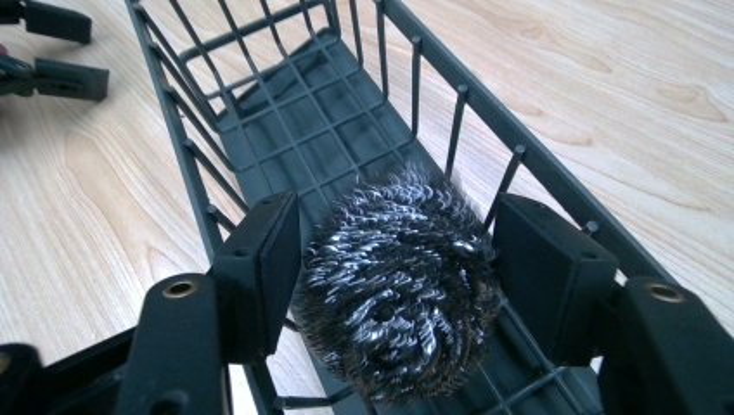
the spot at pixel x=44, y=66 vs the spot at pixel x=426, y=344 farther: the spot at pixel x=44, y=66
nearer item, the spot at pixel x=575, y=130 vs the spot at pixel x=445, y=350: the spot at pixel x=445, y=350
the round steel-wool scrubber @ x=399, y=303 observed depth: 10 centimeters
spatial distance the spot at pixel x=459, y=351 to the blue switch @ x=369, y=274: not in this picture
